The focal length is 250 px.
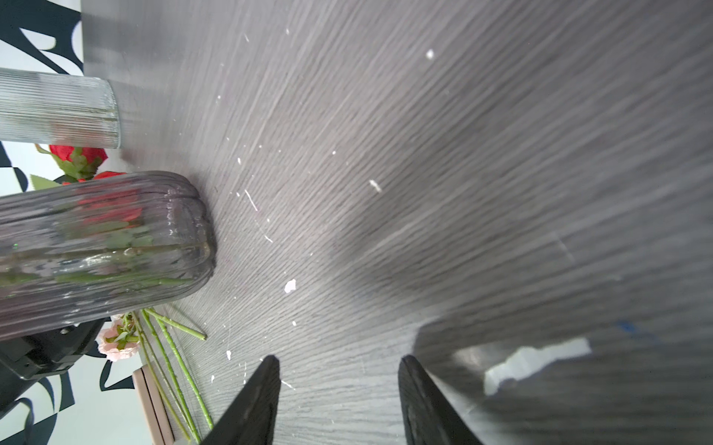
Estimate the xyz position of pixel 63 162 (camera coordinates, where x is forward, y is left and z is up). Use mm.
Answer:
(334, 380, 79)

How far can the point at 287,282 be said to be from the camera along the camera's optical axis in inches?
5.71

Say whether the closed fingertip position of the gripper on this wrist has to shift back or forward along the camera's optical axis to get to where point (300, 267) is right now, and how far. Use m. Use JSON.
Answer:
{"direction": "forward", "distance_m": 0.040}

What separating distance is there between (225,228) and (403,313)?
146 mm

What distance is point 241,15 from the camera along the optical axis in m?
0.128

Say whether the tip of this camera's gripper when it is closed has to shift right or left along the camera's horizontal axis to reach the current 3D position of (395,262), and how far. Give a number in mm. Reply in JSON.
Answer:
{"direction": "right", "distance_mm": 20}

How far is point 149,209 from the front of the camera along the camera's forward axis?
0.176 metres

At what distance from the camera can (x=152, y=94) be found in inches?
9.22

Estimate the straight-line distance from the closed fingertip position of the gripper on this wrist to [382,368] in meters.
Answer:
0.024

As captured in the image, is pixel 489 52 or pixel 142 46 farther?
pixel 142 46

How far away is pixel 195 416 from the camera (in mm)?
362

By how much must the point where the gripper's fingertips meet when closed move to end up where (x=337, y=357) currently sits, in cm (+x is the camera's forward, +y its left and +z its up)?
(3.4, 0.3, -1.3)

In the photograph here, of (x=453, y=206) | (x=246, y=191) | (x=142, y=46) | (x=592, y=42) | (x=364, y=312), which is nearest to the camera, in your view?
(x=592, y=42)

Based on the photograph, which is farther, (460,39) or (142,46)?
(142,46)

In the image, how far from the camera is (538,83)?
60 millimetres

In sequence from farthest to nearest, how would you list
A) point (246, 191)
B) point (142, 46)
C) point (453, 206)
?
1. point (142, 46)
2. point (246, 191)
3. point (453, 206)

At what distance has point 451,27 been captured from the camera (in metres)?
0.070

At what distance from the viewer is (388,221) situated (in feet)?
0.310

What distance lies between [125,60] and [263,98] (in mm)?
264

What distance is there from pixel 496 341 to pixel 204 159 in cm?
20.6

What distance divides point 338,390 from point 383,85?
13.7 cm

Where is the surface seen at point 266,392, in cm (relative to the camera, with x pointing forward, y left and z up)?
(7.5, 2.4, -4.7)

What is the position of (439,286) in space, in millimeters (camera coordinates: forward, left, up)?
(86, -32, -20)

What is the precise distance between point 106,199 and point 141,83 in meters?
0.149

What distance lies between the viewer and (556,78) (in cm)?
5.8

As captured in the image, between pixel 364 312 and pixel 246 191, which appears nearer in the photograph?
pixel 364 312

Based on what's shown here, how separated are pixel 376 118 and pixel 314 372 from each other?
13.1 centimetres
